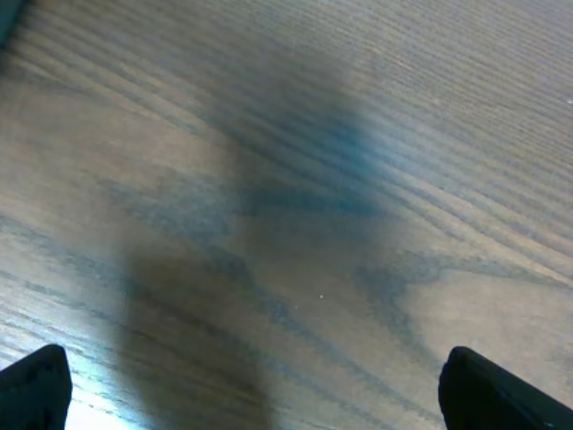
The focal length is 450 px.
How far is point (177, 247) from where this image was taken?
0.611 ft

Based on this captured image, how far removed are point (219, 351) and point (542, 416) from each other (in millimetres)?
134

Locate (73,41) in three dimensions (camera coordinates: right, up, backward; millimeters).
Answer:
(-96, 78, -193)

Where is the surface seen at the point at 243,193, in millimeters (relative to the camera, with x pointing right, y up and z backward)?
(-19, 10, -198)

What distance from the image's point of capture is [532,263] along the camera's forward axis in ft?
0.74

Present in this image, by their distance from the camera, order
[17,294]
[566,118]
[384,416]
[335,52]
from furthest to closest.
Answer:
[566,118], [335,52], [384,416], [17,294]

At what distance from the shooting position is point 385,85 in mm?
226

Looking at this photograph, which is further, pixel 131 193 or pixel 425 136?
pixel 425 136

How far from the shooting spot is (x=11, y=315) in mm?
166

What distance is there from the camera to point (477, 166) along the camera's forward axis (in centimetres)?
22.9

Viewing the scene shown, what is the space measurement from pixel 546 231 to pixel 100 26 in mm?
236

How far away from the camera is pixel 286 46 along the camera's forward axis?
0.22 meters

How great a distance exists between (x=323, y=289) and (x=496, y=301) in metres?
0.09

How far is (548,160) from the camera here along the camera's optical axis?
24.0 cm

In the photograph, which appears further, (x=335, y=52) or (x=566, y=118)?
(x=566, y=118)

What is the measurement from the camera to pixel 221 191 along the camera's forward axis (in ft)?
0.64

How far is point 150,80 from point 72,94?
3.5 cm

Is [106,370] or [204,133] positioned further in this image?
[204,133]

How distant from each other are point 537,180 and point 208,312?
0.18 m

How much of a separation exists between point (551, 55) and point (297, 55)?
0.14 metres

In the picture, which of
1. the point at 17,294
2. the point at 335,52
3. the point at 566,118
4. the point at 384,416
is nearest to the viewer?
the point at 17,294

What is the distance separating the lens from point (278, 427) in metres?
0.18

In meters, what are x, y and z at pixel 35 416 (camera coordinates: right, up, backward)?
(-0.048, -0.039, -0.082)
